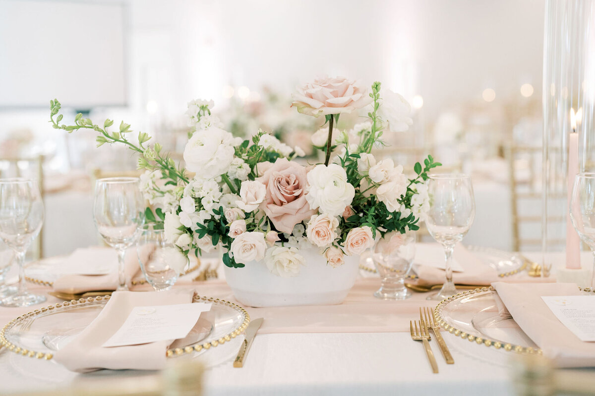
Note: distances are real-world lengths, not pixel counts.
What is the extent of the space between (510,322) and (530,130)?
4155mm

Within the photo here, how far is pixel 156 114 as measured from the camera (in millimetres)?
6082

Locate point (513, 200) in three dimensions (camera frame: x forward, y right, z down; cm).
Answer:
(205, 86, 1)

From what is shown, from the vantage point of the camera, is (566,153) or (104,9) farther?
(104,9)

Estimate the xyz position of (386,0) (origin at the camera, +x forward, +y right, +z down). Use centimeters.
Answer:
(595, 103, -228)

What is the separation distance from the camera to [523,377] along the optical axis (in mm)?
366

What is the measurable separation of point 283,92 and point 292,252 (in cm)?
532

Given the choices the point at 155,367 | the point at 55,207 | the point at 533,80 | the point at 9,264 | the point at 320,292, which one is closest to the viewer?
the point at 155,367

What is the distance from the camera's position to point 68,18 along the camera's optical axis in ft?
19.6

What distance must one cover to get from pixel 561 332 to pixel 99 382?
22.1 inches

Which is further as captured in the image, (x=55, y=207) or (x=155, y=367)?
(x=55, y=207)

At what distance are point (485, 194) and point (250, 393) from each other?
2300mm

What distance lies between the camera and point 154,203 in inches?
37.5

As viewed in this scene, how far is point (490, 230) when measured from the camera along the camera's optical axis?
2623 mm

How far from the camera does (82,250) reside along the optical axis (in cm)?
123

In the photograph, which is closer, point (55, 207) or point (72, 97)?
point (55, 207)

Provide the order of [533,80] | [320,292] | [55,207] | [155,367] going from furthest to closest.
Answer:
[533,80] → [55,207] → [320,292] → [155,367]

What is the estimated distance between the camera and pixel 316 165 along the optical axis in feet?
2.63

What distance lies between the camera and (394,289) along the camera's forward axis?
0.95m

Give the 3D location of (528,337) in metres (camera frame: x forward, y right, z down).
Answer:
(0.69, 0.31, 0.19)

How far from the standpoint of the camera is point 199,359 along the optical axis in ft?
2.12

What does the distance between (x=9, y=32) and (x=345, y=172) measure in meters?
6.31

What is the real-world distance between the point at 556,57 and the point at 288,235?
2.28 ft
